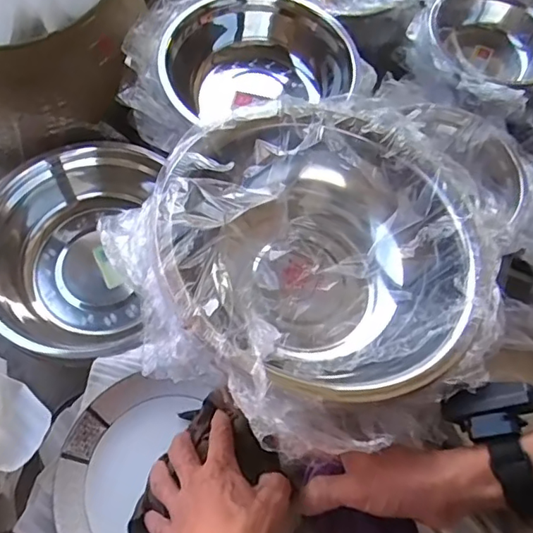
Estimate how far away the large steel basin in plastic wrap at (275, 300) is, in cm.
47.2
